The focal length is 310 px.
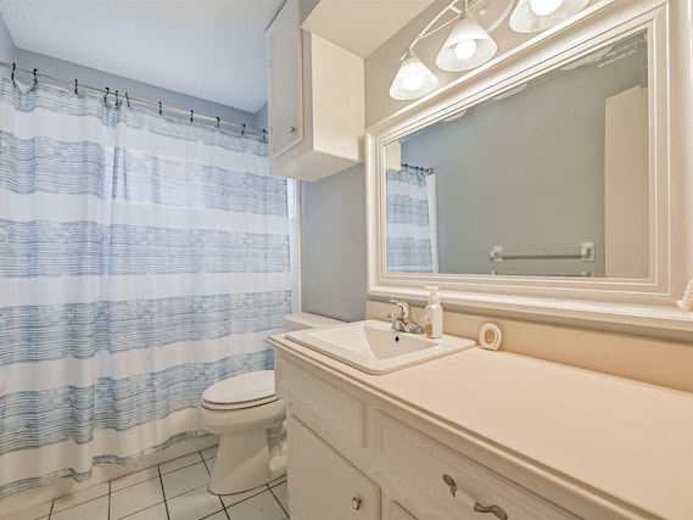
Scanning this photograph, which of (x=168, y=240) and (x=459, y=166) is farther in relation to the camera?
(x=168, y=240)

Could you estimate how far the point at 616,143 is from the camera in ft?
2.61

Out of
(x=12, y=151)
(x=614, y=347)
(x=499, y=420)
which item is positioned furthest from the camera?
(x=12, y=151)

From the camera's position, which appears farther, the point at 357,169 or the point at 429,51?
the point at 357,169

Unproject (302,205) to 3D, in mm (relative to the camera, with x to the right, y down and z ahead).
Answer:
(-294, -363, 2034)

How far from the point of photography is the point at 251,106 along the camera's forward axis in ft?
7.76

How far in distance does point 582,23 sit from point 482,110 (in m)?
0.31

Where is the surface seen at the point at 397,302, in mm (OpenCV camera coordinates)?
(197, 165, 1202)

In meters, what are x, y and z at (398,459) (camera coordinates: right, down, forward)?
(0.11, 0.43, 0.66)

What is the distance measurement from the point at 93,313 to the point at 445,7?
2043mm

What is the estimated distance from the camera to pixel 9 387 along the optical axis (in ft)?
4.48

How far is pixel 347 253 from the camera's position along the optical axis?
5.37 feet

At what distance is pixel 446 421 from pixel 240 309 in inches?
65.2

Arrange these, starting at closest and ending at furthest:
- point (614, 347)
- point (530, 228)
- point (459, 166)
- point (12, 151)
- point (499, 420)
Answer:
point (499, 420)
point (614, 347)
point (530, 228)
point (459, 166)
point (12, 151)

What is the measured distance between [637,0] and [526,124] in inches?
12.8

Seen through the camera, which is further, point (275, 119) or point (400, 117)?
point (275, 119)

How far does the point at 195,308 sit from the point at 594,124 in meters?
1.96

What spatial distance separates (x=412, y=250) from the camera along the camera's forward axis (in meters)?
1.34

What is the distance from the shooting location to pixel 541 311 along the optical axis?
0.88m

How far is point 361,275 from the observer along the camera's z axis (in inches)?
60.7

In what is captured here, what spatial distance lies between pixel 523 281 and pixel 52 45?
8.45 ft

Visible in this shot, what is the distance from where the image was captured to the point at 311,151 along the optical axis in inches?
52.9

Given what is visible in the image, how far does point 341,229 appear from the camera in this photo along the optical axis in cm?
167
